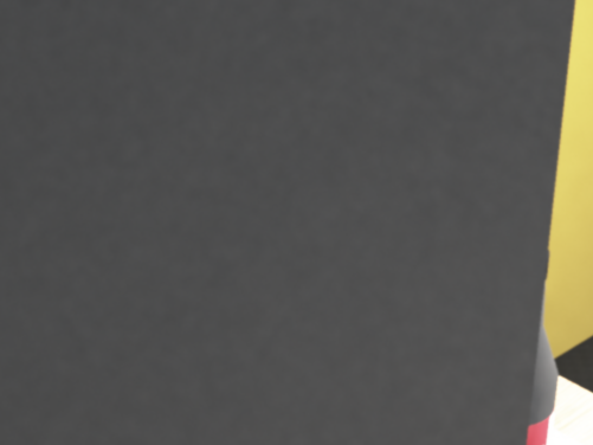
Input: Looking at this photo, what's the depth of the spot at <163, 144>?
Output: Roughly 0.234 m.
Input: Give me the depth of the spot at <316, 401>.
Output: Its depth is about 0.294 m.
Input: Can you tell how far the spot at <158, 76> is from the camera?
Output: 0.227 m, roughly.
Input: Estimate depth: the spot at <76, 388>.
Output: I'd say 0.246 m.
